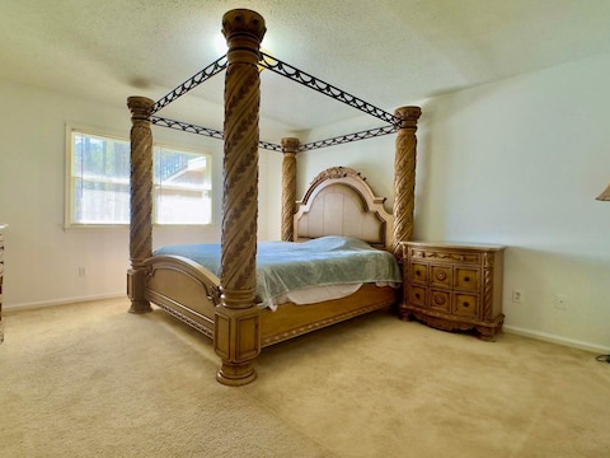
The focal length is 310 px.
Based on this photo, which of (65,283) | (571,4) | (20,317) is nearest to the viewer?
(571,4)

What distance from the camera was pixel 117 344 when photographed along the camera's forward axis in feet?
8.04

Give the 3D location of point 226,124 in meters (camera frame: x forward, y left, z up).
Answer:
(2.01, 0.53, 0.70)

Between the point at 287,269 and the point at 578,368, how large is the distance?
7.50ft

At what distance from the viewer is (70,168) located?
353cm

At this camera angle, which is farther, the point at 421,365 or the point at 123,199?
the point at 123,199

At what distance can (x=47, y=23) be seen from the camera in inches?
85.1

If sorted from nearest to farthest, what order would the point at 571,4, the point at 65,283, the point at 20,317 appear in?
the point at 571,4, the point at 20,317, the point at 65,283

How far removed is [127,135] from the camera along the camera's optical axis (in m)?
3.98

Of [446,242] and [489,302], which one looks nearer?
[489,302]

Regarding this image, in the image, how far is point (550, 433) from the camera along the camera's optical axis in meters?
1.69

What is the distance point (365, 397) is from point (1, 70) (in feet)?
14.5

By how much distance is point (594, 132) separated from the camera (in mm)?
2917

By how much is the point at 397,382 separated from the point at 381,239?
2.16m

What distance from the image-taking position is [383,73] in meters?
3.17

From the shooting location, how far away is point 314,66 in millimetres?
2994

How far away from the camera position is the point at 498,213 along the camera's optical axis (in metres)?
3.39

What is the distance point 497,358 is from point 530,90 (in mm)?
2511

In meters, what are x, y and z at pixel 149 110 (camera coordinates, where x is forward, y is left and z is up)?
(3.23, 1.72, 1.30)

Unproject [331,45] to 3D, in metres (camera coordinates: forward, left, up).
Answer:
(2.61, -0.20, 1.53)

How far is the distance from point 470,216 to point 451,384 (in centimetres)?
204

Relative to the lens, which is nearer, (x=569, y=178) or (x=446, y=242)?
(x=569, y=178)

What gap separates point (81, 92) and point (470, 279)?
184 inches
